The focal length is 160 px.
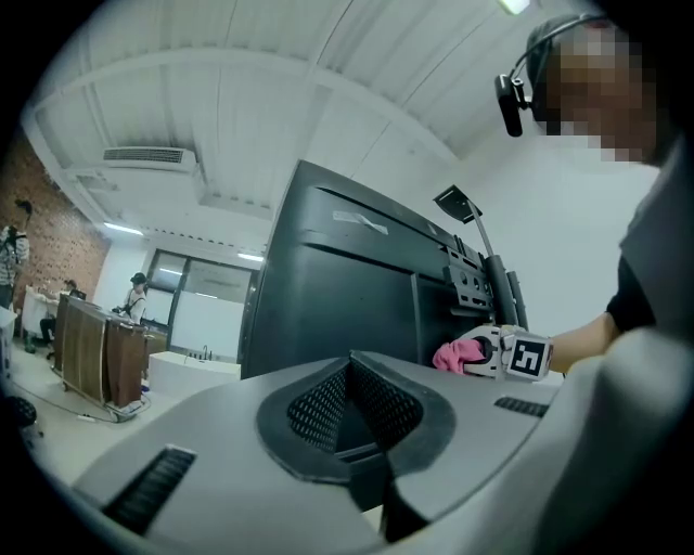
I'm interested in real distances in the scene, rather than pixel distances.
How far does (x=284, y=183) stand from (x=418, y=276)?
1905 millimetres

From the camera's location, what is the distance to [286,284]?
0.216m

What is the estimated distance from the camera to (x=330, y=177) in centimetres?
33.6

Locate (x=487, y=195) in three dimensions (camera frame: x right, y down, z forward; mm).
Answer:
(1078, -623, 957)

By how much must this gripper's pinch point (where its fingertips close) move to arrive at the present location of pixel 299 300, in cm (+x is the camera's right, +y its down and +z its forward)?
(-7.2, -2.0, 10.5)

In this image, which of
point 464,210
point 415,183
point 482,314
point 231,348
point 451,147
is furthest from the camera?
point 231,348

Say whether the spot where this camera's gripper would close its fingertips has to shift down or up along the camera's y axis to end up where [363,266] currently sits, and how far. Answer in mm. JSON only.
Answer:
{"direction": "up", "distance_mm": 71}

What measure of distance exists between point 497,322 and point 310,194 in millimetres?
520

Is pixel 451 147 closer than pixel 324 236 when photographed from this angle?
No

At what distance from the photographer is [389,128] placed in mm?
1087

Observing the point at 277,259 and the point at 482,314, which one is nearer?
the point at 277,259

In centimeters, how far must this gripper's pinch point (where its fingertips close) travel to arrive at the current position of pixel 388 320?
16.9

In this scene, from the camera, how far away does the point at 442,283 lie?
375 mm

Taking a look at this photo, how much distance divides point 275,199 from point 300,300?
2131 millimetres

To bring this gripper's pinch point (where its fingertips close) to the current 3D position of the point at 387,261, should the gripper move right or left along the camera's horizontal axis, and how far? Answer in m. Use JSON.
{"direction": "right", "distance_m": 0.069}

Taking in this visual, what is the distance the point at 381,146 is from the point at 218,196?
208.1 cm

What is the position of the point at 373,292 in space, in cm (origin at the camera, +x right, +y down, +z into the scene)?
(4.4, 2.7, 27.0)

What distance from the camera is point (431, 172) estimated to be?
4.812ft

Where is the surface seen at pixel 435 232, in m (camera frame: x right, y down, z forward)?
(0.271, -0.135, 0.461)

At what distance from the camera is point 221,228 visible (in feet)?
7.799

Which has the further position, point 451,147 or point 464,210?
point 451,147

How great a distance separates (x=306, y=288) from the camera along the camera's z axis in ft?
0.735

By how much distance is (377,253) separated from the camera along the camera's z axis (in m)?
0.304

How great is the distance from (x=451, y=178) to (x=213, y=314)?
4.631m

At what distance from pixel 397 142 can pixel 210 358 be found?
4853mm

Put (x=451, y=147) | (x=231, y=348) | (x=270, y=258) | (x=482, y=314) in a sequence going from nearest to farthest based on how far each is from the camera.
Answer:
(x=270, y=258) → (x=482, y=314) → (x=451, y=147) → (x=231, y=348)

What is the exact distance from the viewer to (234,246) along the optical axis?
9.700 ft
